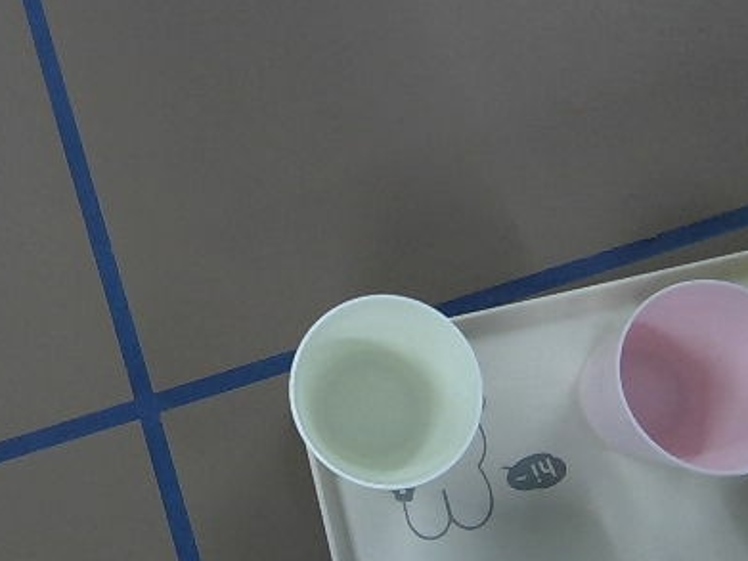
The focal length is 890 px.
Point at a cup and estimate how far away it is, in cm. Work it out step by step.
Pixel: (385, 376)
Edges: (289, 392), (481, 392)
Size in pixels = 481 - 289 = 192 px
Real size ≈ 8.4 cm
Distance = focal length · real size / size in pixels = 890 · 8.4 / 192 = 38.9 cm
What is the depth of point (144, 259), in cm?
43.3
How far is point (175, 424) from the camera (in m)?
0.41
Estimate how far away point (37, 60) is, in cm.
45.7
